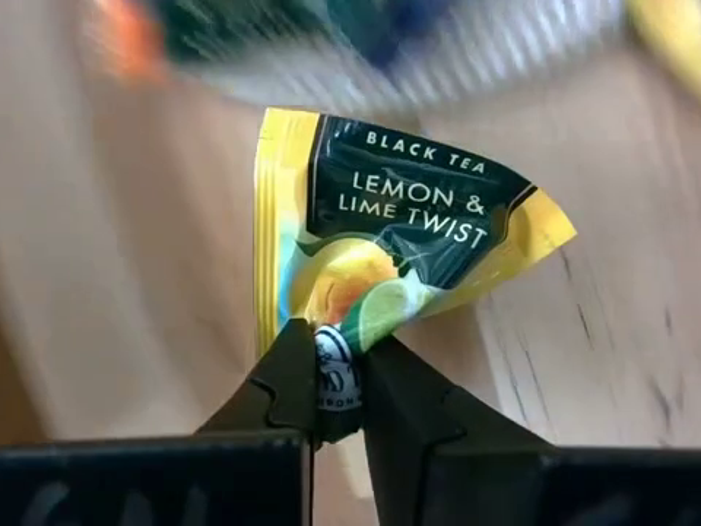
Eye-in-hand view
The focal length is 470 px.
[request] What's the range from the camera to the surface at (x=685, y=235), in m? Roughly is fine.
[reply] 0.12 m
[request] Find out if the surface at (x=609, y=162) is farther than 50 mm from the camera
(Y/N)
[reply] Y
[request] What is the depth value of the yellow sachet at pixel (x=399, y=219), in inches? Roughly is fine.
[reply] 4 in
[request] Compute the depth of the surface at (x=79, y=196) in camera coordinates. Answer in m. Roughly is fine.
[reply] 0.13 m
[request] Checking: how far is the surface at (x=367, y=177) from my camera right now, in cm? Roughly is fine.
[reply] 10 cm
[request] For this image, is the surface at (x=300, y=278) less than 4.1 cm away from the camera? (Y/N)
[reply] N
